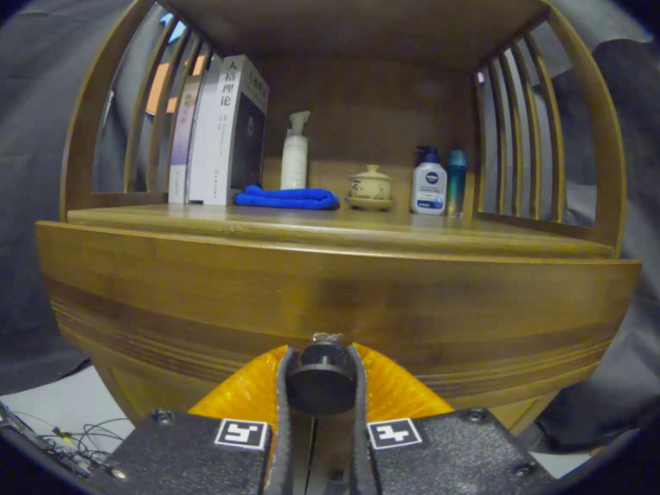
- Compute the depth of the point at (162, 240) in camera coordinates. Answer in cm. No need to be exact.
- approx. 15 centimetres
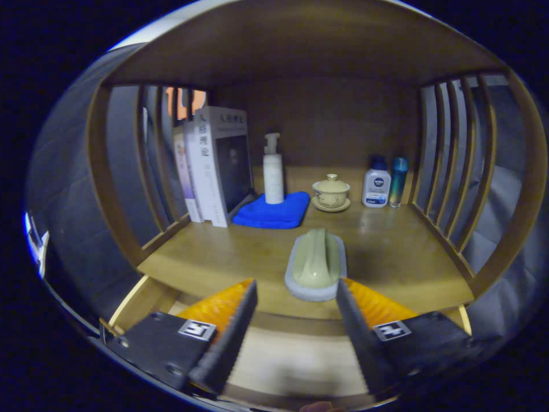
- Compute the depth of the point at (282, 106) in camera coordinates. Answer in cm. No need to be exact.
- approx. 37 centimetres
